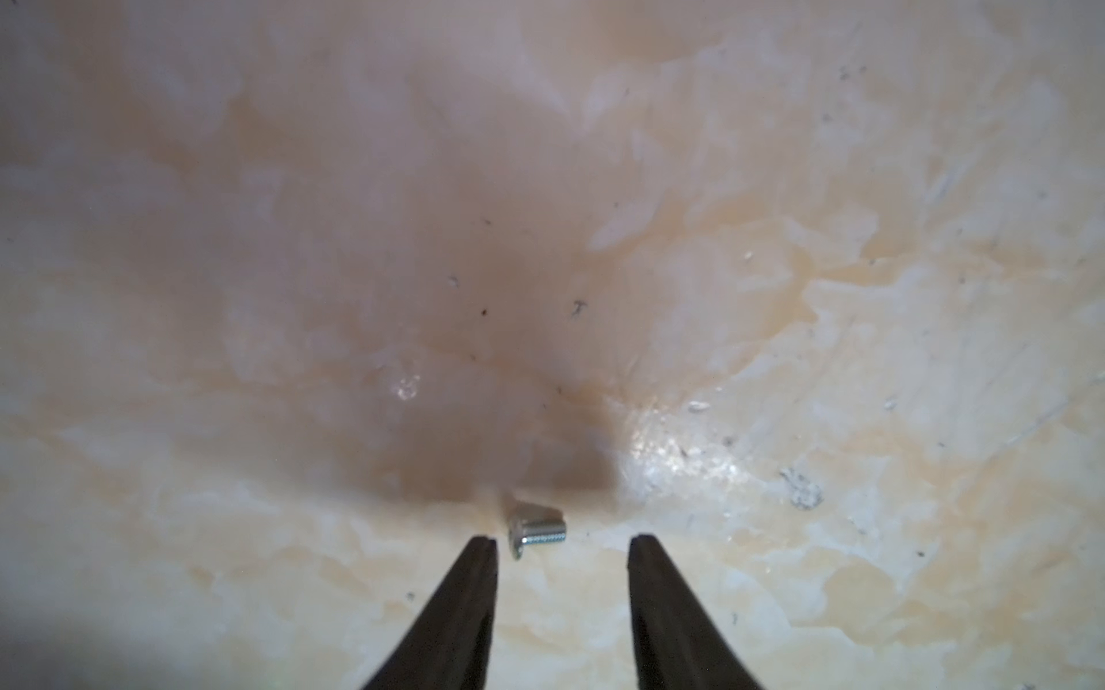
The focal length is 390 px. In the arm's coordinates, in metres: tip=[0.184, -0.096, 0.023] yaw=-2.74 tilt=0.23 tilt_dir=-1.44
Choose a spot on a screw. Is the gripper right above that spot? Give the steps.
Screw: at (547, 530)
Going straight down, the gripper lands at: (554, 510)
Offset right in the picture ≈ -0.002 m
Offset up in the picture ≈ -0.006 m
Picture right, in the arm's axes = (cos(yaw), sin(yaw)) = (cos(-2.74), sin(-2.74)) = (-0.920, -0.391)
Picture up, in the arm's axes = (-sin(yaw), cos(yaw)) = (0.391, -0.920)
Move = offset right × picture right + offset up × picture up = -0.002 × (-0.920, -0.391) + (-0.006) × (0.391, -0.920) = (-0.001, 0.006) m
New position = tip + move = (0.184, -0.096) + (-0.001, 0.006) = (0.183, -0.090) m
Distance to move = √((-0.001)² + 0.006²) = 0.006 m
Lined up (within 0.02 m)? 0.006 < 0.02, so yes
